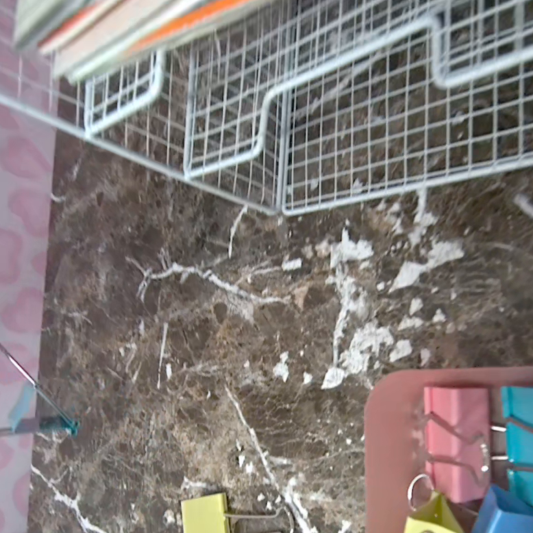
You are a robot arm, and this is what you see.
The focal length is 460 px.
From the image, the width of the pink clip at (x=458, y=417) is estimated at 0.035 m.
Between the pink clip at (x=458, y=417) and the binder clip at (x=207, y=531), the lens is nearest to the pink clip.
